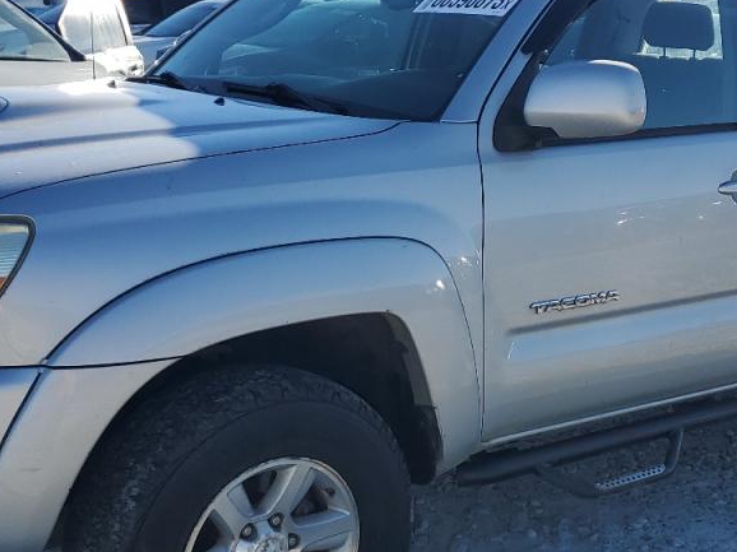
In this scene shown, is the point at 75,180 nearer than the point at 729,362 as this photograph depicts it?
Yes

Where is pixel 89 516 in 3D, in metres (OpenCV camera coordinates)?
(-0.60, 0.53, 2.77)

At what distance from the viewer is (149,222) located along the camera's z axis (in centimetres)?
272

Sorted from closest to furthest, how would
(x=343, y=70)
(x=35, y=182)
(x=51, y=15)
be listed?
(x=35, y=182)
(x=343, y=70)
(x=51, y=15)

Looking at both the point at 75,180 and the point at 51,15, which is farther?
the point at 51,15

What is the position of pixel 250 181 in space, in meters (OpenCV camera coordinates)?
(-0.26, -0.21, 2.88)

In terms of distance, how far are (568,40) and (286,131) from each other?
0.88 meters

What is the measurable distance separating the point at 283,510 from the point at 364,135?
0.92m

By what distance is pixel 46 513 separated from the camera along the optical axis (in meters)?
2.71

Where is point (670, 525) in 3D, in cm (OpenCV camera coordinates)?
(100, 83, 411)

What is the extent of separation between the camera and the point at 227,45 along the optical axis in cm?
404

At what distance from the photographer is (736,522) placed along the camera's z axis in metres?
4.15

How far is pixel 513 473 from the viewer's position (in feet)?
11.2

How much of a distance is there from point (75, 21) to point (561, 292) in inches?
103

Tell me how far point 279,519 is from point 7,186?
0.96 m

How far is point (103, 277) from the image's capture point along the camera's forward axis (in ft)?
8.72

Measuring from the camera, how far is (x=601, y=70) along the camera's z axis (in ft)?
10.3

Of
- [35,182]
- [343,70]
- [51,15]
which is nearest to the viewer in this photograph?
[35,182]

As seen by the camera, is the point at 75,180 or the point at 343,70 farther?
the point at 343,70

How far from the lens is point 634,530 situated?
4076 millimetres

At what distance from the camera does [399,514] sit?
3125 mm

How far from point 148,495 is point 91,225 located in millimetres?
581

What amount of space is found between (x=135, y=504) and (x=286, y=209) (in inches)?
28.7
